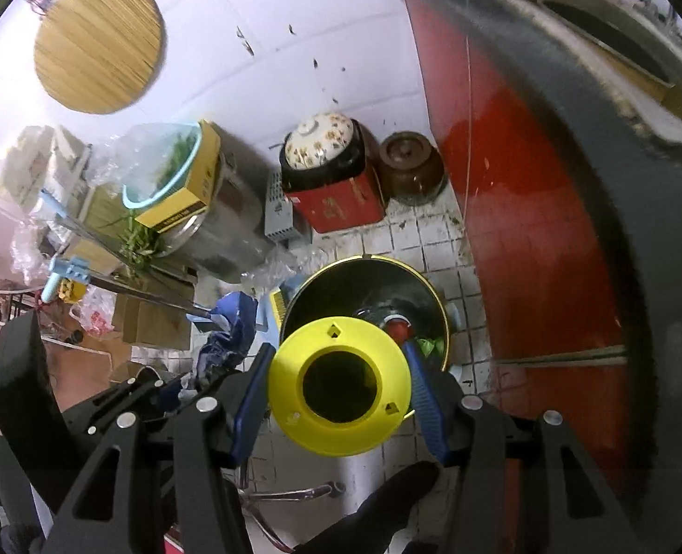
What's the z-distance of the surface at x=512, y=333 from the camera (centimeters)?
43.3
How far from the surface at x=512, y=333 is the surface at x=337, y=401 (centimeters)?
44.5
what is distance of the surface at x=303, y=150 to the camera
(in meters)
0.736
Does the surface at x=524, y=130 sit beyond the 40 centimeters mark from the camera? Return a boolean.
false
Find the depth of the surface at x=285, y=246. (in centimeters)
104.3
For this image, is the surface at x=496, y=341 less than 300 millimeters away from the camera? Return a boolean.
false
